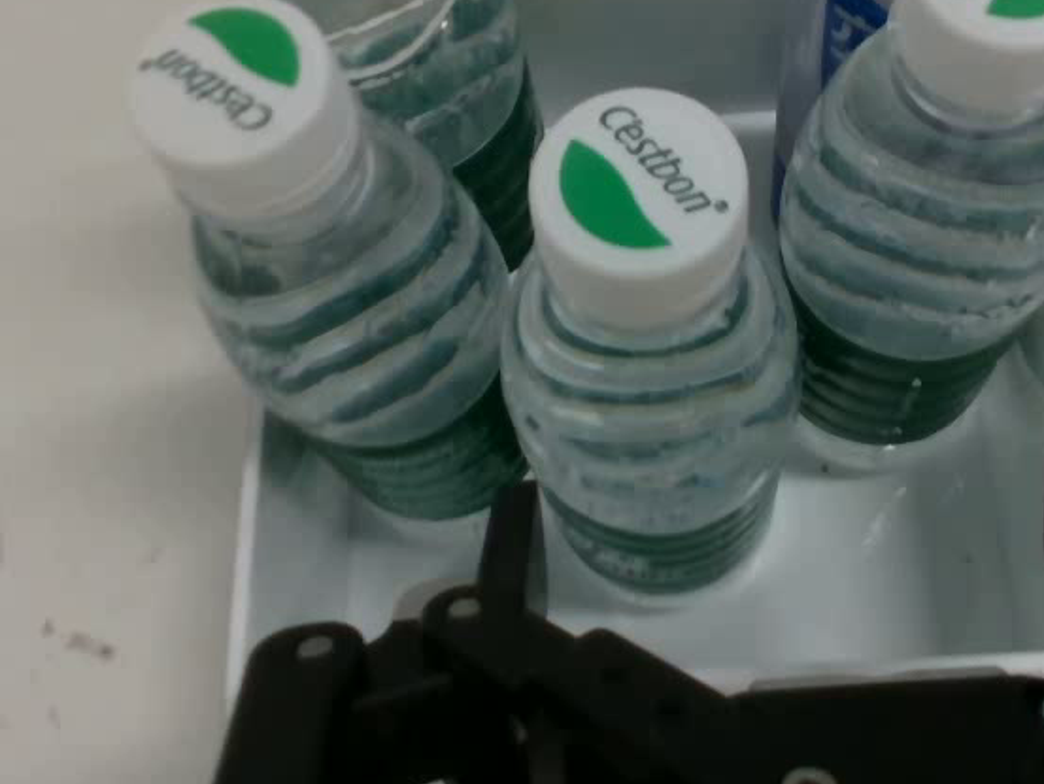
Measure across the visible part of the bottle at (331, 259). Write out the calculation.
Physical span ~ 5.2 cm
Edges: (225, 345), (443, 170)
Apparent span = sqrt((443 - 225)**2 + (345 - 170)**2) = 280 px
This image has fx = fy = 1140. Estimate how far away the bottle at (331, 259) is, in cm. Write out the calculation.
Distance from the camera = focal length * physical span / apparent span = 1140 * 5.2 / 280 = 21.2 cm
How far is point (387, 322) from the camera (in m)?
0.211
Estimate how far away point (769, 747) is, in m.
0.099
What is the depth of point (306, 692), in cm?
11.9
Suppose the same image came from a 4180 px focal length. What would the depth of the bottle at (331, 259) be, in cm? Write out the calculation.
Distance from the camera = focal length * physical span / apparent span = 4180 * 5.2 / 280 = 77.6 cm
